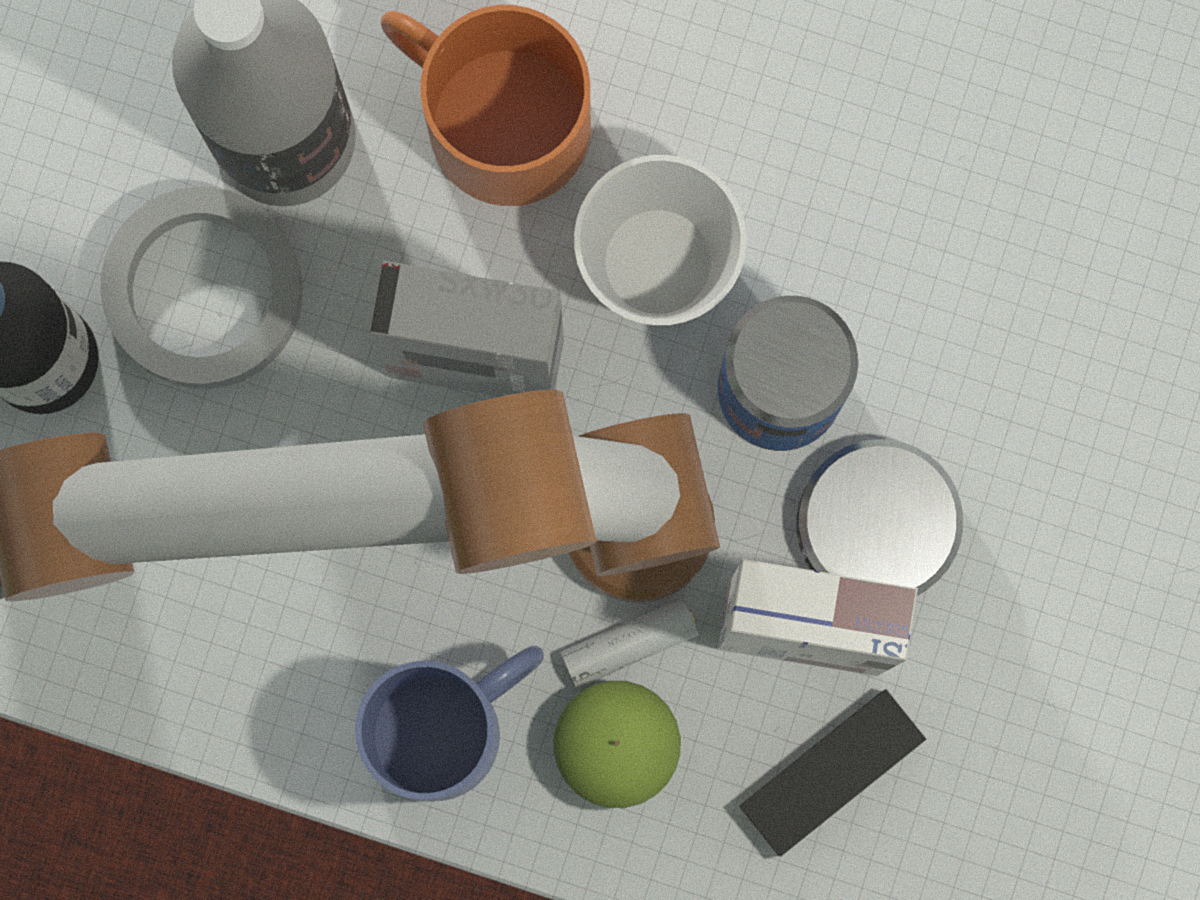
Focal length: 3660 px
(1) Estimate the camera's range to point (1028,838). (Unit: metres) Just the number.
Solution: 1.90
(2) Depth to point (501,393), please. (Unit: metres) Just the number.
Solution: 1.91
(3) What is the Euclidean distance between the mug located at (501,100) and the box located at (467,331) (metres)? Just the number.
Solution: 0.23
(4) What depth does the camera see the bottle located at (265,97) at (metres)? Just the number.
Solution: 1.72
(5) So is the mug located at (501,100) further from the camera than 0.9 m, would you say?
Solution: Yes
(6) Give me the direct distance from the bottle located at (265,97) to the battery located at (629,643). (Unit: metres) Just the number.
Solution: 0.36
